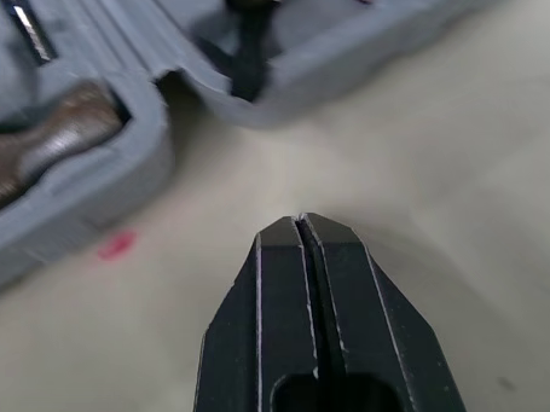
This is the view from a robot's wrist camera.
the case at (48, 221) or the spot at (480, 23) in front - The case at (48, 221)
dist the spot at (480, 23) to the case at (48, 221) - 115 millimetres
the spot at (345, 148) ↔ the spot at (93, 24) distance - 71 millimetres
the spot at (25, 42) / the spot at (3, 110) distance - 21 millimetres
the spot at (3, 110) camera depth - 111 millimetres
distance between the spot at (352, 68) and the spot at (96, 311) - 80 millimetres
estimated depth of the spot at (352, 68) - 112 millimetres
